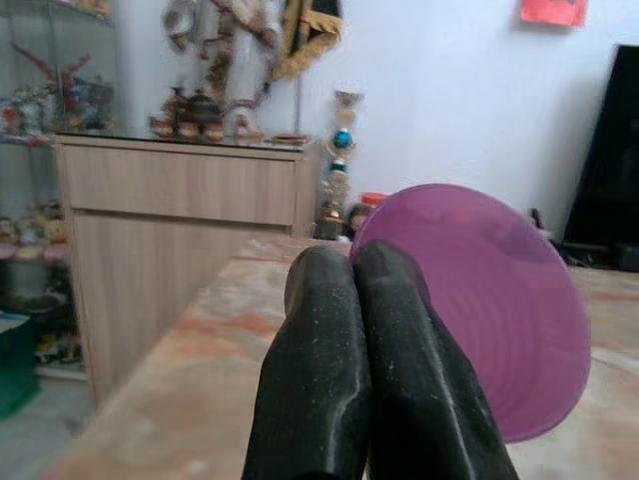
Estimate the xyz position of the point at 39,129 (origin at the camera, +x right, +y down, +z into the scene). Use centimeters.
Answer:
(-89.3, -34.2, 126.8)

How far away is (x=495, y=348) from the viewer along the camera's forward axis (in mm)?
132

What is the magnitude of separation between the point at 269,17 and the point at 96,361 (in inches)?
43.72

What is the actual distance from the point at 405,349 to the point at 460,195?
8.6 centimetres

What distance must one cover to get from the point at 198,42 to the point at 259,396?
49.61 inches

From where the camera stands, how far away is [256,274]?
652 mm

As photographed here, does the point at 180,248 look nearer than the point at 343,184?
Yes

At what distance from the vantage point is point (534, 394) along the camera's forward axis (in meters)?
0.116

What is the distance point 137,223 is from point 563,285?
99.3 centimetres

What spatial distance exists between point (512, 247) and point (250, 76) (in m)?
1.133

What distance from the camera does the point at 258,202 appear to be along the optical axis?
92.6 cm

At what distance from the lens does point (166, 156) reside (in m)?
0.912

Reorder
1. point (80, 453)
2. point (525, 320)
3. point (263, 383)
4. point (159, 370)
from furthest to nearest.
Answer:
point (159, 370) → point (80, 453) → point (525, 320) → point (263, 383)

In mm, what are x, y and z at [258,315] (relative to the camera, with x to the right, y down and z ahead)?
(-83, 101, 522)

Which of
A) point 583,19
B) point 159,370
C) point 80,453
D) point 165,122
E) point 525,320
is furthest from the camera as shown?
point 583,19

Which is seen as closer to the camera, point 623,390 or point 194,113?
point 623,390

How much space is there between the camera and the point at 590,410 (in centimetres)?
39.4

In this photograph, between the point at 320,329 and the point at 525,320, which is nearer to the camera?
the point at 320,329

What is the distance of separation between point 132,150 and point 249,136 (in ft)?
1.068

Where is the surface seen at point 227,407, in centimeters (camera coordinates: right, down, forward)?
(-8.5, 15.2, 35.9)

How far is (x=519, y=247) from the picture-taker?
0.135 meters

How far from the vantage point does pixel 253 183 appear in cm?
91.5

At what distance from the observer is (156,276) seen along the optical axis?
1.006 m
